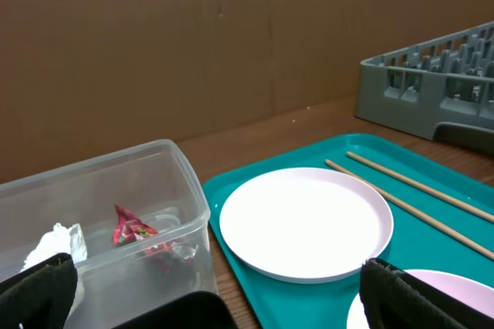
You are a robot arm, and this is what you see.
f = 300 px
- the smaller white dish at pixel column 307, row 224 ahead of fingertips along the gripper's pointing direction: 20.7 cm
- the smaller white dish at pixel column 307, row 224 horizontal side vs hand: right
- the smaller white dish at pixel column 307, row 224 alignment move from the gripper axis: 10.1 cm to the right and 13.9 cm down
